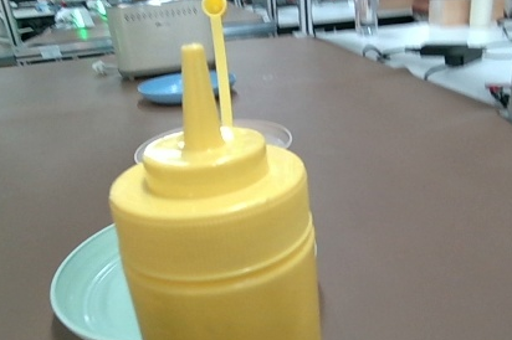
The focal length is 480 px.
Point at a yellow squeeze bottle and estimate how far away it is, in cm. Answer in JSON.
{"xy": [213, 212], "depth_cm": 12.6}
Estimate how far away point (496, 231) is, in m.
0.420
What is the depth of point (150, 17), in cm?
112.6
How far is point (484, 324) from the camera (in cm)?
31.6
